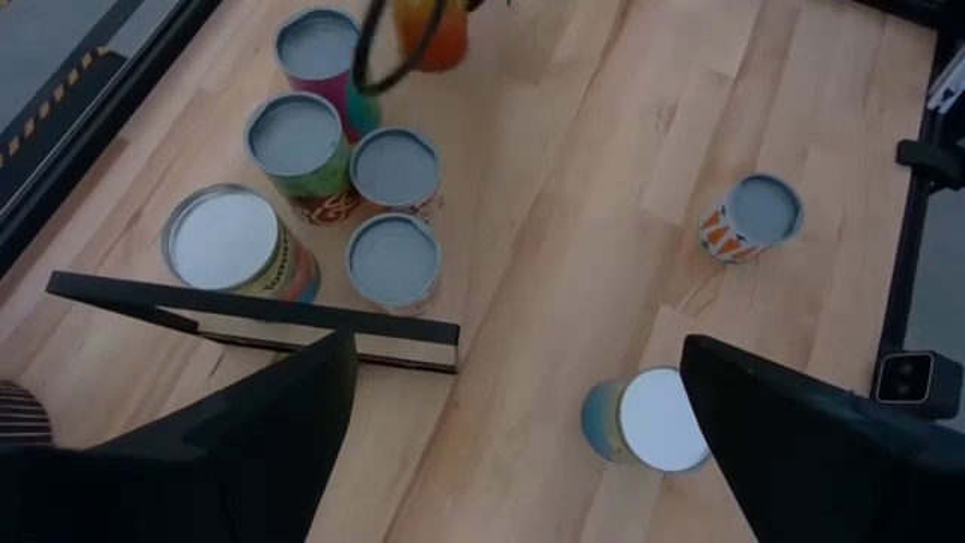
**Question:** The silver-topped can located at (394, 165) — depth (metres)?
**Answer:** 0.351 m

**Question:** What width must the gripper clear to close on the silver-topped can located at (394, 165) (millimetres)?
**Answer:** 66 mm

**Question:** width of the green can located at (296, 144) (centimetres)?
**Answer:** 5.5 cm

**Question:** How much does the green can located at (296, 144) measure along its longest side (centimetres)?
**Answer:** 9.6 cm

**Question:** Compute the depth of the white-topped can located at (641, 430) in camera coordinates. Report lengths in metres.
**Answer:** 0.311 m

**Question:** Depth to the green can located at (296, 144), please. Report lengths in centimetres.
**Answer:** 32.3 cm

